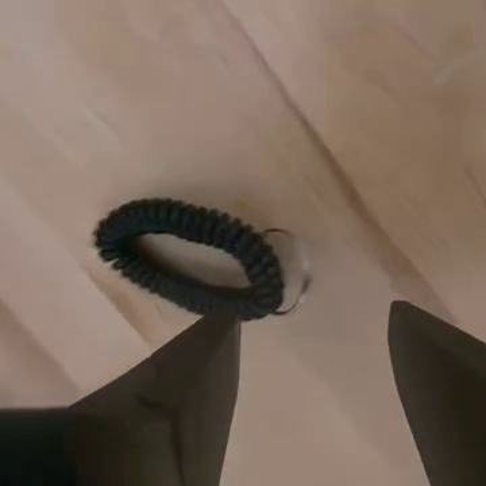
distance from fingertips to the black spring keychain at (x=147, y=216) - 5.9 cm
